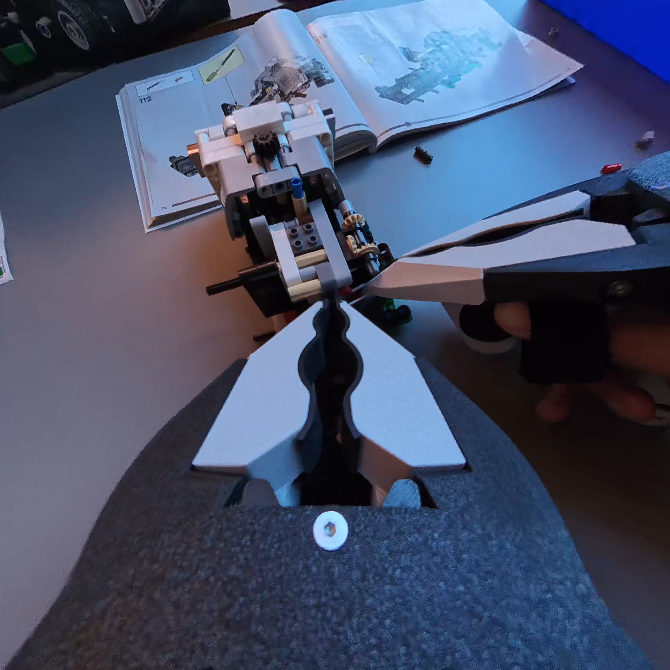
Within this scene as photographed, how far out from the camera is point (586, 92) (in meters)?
0.24

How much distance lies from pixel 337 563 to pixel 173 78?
39.2cm

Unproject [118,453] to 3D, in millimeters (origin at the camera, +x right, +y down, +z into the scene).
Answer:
(-122, 67, 159)

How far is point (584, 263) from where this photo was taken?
86mm

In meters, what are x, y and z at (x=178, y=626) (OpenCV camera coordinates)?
(-0.022, 0.041, 0.040)

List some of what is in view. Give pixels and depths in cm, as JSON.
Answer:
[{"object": "open instruction booklet", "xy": [417, 72], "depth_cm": 25.5}, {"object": "lego model", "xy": [282, 203], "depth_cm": 15.1}, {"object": "grey table", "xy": [90, 290], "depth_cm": 19.7}]

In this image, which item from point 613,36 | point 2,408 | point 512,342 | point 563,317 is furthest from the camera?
point 613,36

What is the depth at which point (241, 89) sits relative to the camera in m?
0.25

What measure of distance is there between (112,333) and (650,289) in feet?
0.84

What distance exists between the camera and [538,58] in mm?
255

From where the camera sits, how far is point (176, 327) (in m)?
0.18

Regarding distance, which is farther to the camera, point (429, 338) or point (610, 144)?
point (610, 144)

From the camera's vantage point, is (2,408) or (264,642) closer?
(264,642)

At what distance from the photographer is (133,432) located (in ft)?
0.53

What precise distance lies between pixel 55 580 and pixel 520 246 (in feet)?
0.86

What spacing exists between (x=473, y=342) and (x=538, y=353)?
34mm

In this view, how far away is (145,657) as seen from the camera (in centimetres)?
3.7

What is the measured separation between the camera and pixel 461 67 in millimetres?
257
